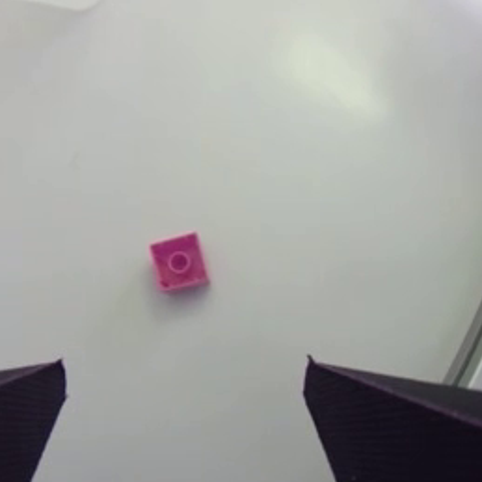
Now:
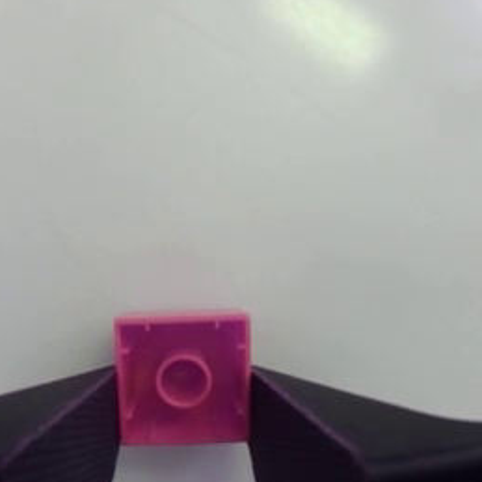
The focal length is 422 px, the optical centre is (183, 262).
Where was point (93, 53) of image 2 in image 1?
[147, 145]
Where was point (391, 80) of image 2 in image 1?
[280, 136]
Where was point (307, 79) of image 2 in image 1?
[239, 144]
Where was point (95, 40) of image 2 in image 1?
[147, 139]
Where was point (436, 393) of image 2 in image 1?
[321, 275]
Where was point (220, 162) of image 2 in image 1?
[204, 185]
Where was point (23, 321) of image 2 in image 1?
[127, 258]
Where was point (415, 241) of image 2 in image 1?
[296, 205]
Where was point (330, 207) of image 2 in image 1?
[252, 196]
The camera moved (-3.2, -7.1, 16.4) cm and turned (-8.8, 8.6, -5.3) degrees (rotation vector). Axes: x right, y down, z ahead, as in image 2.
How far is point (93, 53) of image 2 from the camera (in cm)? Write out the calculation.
Match in image 1: (147, 145)
Lens distortion: too large to triangulate
Depth by eye ~ 12.1 cm
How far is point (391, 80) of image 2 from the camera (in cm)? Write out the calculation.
Match in image 1: (280, 136)
Lens distortion: too large to triangulate
Depth by eye ~ 12.0 cm
